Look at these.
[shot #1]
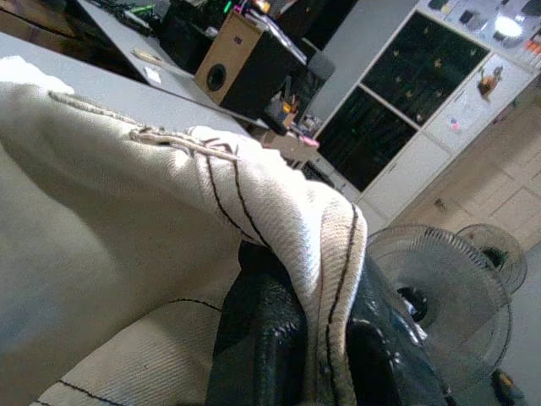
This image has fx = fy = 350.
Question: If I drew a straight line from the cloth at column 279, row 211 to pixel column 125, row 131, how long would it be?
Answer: 5.1 cm

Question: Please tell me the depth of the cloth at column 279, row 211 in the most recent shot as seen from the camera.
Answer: 6.7 cm

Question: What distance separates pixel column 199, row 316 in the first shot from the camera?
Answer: 8.9 cm

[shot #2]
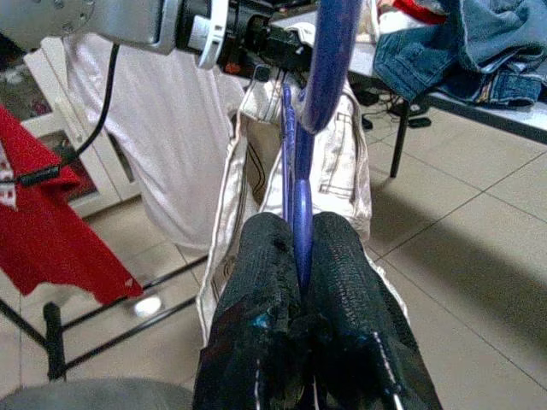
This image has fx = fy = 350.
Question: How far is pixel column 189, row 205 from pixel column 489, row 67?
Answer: 79.2 cm

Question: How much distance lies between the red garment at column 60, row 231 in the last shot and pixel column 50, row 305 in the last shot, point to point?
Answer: 41.9 cm

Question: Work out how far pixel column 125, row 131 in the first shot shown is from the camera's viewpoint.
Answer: 9.0 cm

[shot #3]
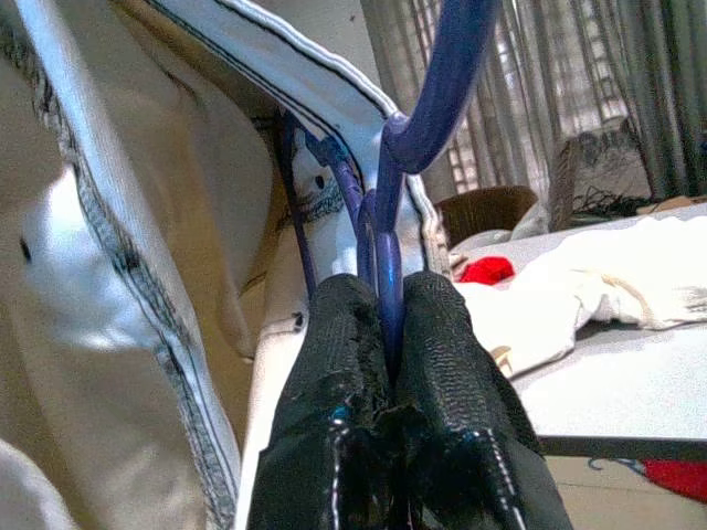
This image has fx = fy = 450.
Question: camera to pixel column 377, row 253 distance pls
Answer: 9.2 cm

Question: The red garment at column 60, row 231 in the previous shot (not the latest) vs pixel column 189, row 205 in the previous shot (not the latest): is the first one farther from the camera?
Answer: no

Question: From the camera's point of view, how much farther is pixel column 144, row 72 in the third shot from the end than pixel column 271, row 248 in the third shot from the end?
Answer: 89.0 cm

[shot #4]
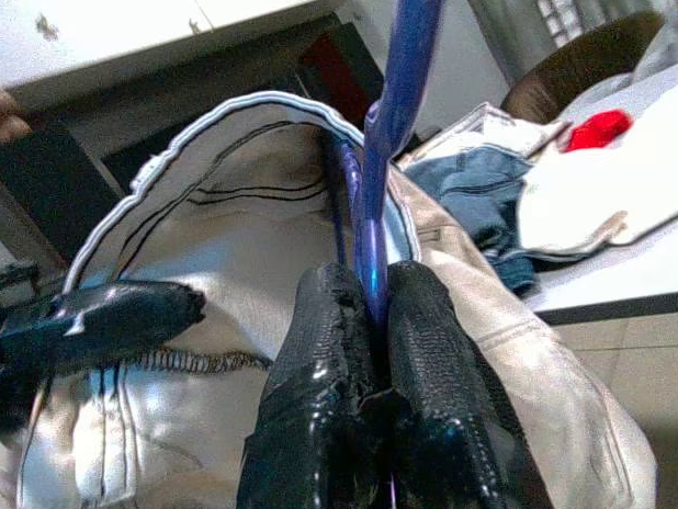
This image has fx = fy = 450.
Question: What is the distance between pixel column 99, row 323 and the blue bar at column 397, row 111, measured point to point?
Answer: 12.3 cm

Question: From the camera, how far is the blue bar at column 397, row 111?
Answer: 6.8 cm

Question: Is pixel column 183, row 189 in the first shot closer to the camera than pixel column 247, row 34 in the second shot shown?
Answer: yes

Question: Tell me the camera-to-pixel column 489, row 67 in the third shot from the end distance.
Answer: 37.1 cm

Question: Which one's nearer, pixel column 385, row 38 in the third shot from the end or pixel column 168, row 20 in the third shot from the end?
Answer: pixel column 168, row 20 in the third shot from the end

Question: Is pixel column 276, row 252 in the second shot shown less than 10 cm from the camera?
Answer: yes

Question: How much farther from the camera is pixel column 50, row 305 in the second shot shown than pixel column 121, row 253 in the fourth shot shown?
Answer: 91.4 cm

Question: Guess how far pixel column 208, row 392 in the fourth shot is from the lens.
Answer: 16.1 cm

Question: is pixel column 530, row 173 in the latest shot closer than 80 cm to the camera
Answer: yes

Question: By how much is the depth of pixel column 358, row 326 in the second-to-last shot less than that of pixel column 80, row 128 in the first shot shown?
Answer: 2.5 cm

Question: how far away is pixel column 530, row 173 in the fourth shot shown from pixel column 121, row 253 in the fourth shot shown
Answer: 38.3 cm

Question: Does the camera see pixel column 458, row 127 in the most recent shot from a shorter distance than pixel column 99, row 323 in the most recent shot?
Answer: no

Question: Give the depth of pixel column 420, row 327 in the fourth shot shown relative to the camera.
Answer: 6.9 cm

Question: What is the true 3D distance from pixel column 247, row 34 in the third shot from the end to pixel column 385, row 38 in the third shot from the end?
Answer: 33.0 cm

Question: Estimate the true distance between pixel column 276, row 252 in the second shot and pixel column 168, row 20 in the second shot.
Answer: 22.9 cm

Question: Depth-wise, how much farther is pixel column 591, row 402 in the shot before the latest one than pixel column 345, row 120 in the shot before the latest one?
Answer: 18.6 cm

